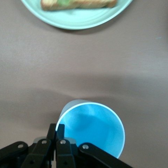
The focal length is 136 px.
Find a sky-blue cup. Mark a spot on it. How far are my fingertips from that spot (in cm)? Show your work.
Where the fingertips would meet: at (56, 136), depth ≈ 16.4 cm
Sky-blue cup: at (92, 131), depth ≈ 20.5 cm
Forward = object depth - fingertip depth = 20.5 - 16.4 = 4.1 cm
Right of the fingertips ≈ 5.1 cm
Down from the fingertips ≈ 0.7 cm
Total distance = √(forward² + right² + down²) = √(4.1² + 5.1² + 0.7²) = 6.6 cm
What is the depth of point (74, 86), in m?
0.243
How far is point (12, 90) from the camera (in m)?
0.248
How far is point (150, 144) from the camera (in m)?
0.255
